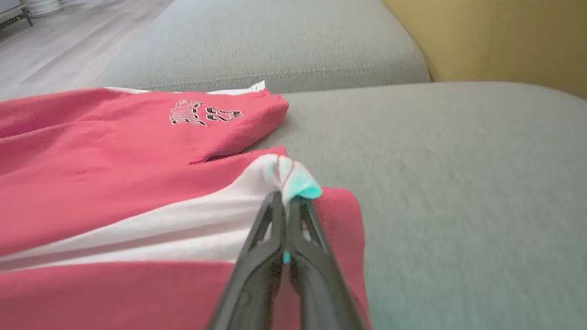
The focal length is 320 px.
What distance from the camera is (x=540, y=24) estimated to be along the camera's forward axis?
38.6 cm

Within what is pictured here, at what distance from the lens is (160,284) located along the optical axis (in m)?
0.12

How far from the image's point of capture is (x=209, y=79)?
481 millimetres

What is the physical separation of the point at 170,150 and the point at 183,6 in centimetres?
64.7

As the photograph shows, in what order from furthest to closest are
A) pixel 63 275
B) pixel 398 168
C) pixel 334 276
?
pixel 398 168 → pixel 63 275 → pixel 334 276

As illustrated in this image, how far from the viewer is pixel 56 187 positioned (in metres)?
0.19

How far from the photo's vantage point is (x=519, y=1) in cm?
37.9

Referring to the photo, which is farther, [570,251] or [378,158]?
[378,158]

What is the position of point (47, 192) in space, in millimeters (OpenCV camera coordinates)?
(-147, 16, 183)

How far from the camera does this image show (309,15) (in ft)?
1.91

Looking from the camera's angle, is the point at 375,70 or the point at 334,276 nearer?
the point at 334,276

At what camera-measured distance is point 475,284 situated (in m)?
0.15

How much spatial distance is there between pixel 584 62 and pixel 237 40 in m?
0.48

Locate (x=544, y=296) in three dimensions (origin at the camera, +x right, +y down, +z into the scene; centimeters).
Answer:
(11.8, 6.2, 14.8)

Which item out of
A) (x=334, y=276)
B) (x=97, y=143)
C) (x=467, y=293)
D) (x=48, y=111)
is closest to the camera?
(x=334, y=276)

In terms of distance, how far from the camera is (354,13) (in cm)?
59.0

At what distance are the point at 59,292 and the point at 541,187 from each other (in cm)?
26.9

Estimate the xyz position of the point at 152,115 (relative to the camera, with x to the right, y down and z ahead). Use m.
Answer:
(-0.122, -0.043, 0.275)

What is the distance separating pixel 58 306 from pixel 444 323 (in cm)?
16.6

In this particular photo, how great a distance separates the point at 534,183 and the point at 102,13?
3.04m

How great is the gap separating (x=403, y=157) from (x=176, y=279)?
0.17 meters

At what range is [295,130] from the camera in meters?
0.27

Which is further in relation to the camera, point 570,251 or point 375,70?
point 375,70
